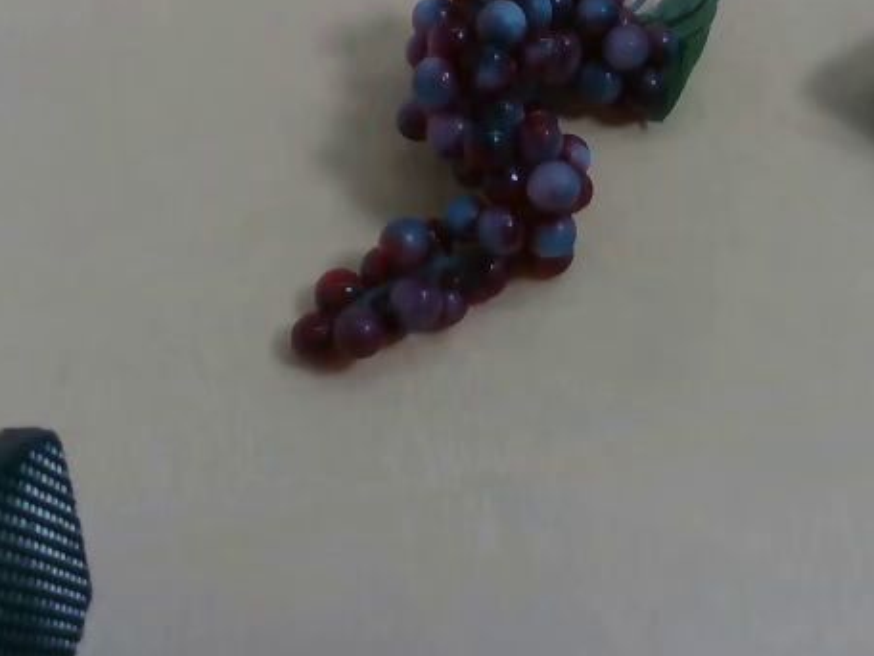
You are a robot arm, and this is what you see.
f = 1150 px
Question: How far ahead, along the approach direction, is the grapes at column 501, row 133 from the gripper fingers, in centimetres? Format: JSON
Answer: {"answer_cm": 25.5}

